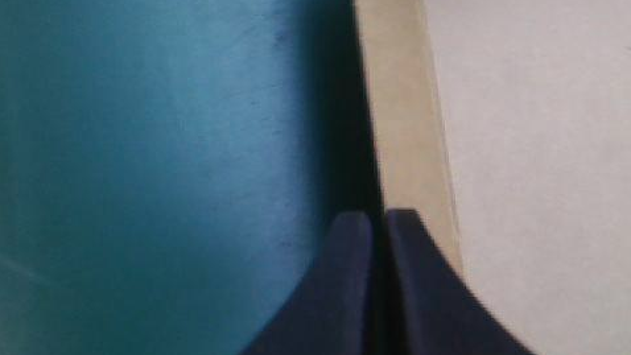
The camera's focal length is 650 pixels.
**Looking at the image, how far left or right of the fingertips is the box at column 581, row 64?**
12.2 cm to the right

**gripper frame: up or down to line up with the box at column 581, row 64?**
down

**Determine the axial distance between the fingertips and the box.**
25.7 cm

